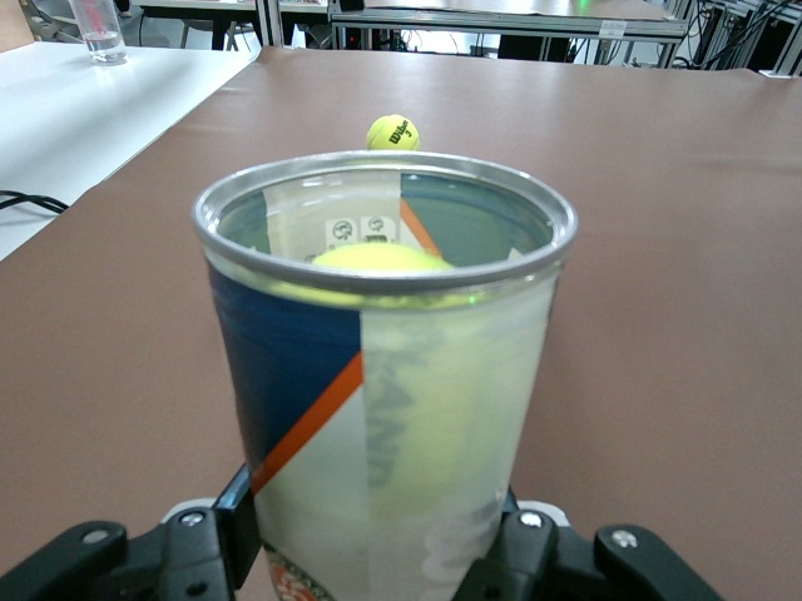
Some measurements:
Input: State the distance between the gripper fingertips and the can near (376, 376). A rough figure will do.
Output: 0.10 m.
